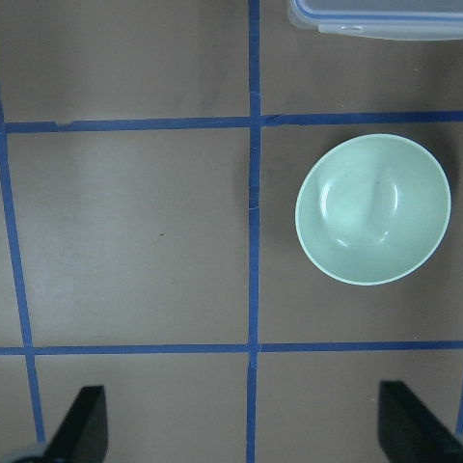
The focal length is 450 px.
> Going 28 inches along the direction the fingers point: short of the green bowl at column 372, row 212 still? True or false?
false
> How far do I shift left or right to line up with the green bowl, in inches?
right: 6.0 inches
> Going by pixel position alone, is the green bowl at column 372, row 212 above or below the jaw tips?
above
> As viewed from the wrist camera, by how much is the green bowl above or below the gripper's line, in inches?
up: 1.8 inches
